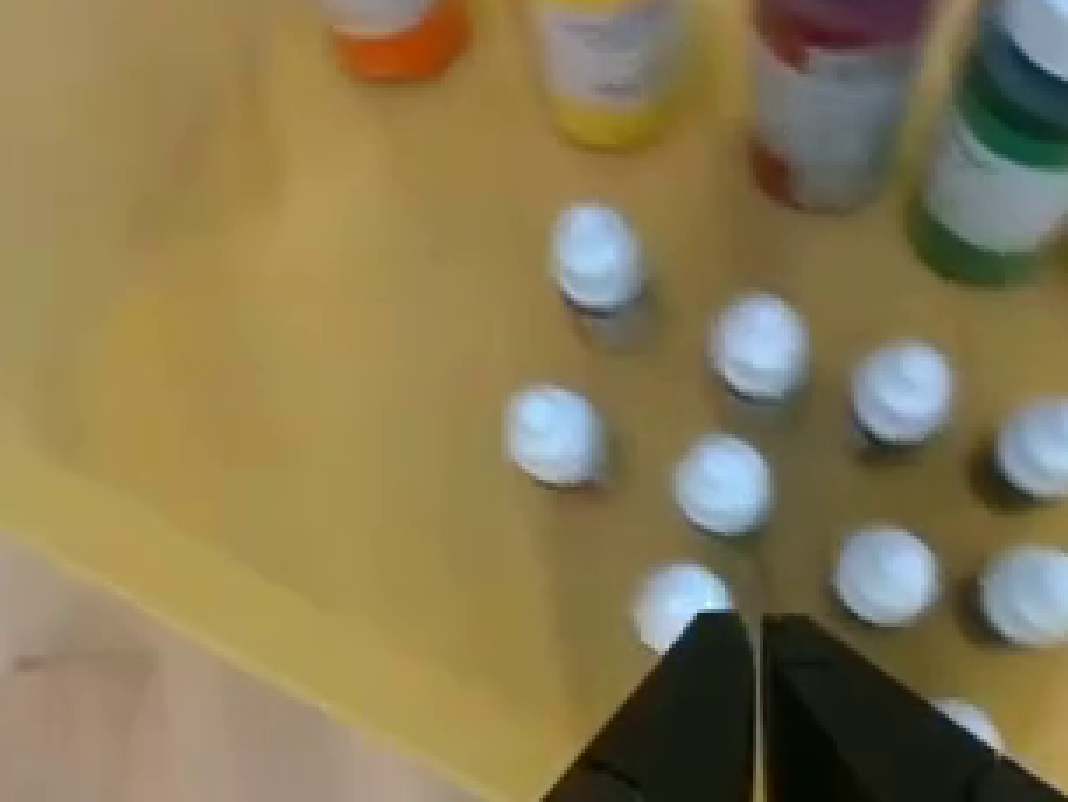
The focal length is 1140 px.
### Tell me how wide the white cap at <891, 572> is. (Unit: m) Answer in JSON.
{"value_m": 0.019}

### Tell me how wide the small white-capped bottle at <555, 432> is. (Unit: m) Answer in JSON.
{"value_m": 0.018}

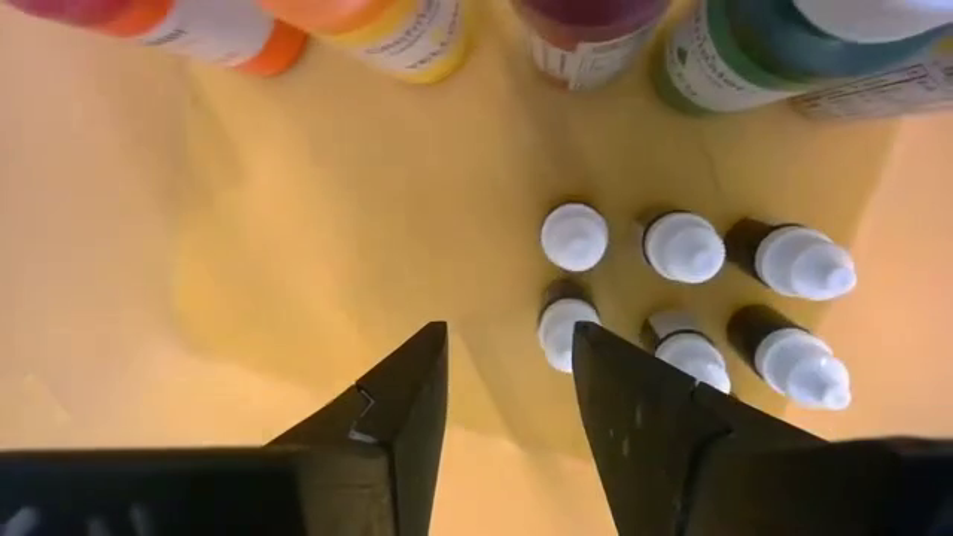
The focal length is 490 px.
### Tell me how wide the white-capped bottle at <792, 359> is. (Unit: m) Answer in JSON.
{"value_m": 0.017}

